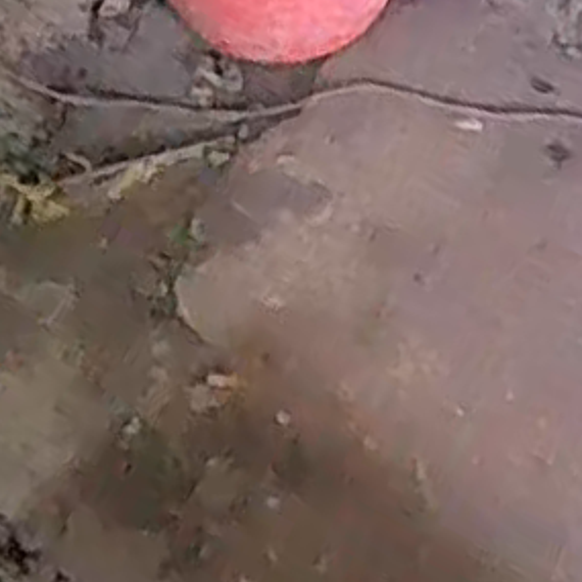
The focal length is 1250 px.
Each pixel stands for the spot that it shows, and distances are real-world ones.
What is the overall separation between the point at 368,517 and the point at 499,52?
0.648 metres

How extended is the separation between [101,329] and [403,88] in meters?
0.461

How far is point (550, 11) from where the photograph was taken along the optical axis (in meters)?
1.558

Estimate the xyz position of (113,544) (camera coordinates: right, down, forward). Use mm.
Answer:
(-173, 245, 1248)

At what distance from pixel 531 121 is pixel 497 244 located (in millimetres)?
161

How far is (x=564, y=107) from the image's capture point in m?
1.524

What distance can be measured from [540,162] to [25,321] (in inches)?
23.80

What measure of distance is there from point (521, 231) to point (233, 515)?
44.5 centimetres

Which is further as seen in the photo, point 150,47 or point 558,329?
point 150,47

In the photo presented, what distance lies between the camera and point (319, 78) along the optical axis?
1.483m

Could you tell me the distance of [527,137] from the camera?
1427 mm

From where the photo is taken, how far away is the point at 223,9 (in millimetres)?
1300

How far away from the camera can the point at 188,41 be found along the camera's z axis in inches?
59.64

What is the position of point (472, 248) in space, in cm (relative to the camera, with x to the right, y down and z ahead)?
(20.4, -4.8, 139.3)

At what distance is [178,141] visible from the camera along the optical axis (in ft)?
4.785

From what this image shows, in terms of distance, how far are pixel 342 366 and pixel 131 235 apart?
28.0 cm

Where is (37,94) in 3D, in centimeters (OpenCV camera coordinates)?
(-29.6, -22.9, 144.8)

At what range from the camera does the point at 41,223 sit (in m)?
1.408

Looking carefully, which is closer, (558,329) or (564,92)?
(558,329)

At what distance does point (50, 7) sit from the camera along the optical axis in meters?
1.498
